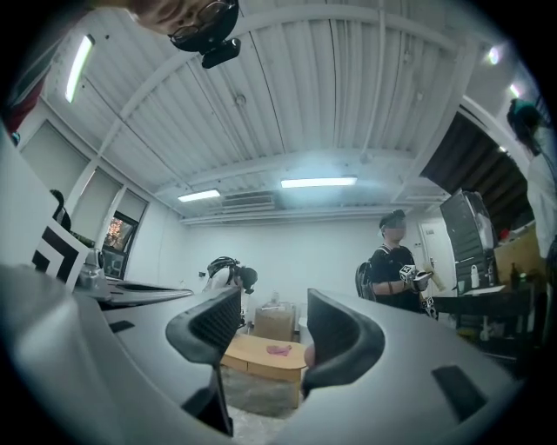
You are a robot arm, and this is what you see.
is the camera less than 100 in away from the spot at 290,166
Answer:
yes
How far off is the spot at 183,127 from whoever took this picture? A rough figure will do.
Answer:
138 cm
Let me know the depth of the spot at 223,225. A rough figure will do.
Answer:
359 cm
